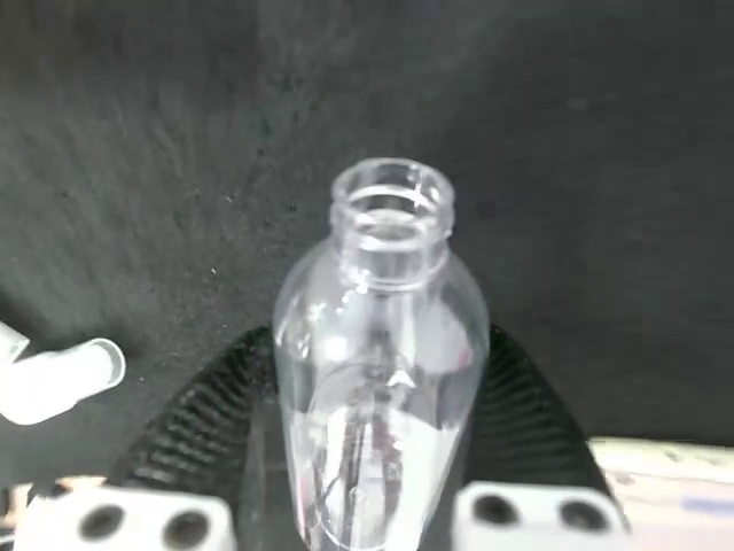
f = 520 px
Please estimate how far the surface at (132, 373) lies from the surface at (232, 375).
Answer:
0.101 m
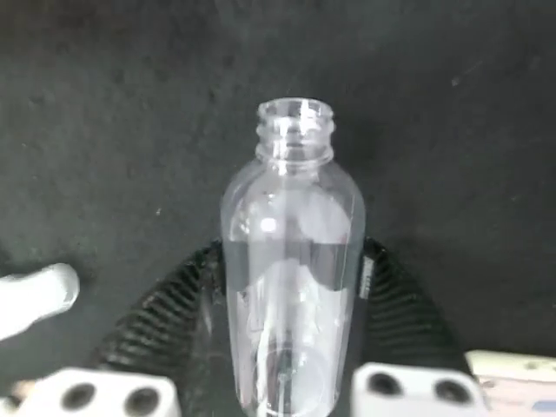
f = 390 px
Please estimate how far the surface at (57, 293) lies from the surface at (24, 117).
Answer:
0.072 m
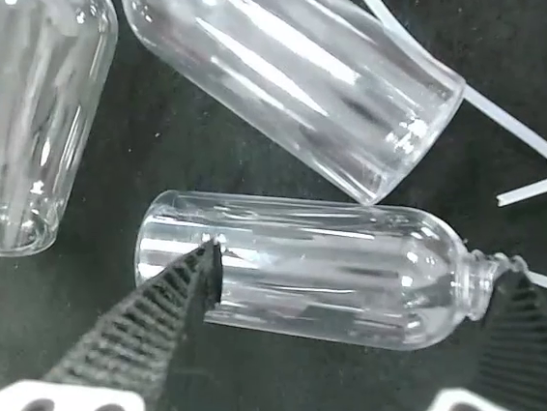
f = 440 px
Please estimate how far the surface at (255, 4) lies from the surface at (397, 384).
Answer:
0.142 m
